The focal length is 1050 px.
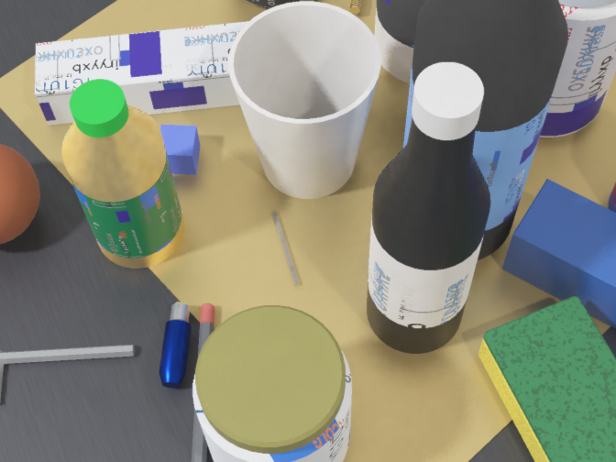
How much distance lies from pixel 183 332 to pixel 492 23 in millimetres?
272

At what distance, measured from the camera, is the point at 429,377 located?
63.7cm

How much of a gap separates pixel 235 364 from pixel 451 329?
0.15 m

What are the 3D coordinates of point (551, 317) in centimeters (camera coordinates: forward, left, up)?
(61.9, -14.3, -5.1)

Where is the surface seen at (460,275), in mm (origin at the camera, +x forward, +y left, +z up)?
(561, -81, -24)

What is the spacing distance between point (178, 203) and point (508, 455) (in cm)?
25.3

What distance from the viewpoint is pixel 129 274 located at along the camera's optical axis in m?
0.68

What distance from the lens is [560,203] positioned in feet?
2.09

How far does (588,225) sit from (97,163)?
0.29 metres

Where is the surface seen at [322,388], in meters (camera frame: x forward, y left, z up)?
(0.530, -0.007, -0.079)

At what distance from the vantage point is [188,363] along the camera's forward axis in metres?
0.65

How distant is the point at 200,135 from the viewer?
0.73 metres

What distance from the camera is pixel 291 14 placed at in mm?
644

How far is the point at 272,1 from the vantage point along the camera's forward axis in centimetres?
76.4

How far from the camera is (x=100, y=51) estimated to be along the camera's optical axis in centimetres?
71.4

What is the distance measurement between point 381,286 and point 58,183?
25.3 centimetres

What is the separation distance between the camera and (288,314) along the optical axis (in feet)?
1.80
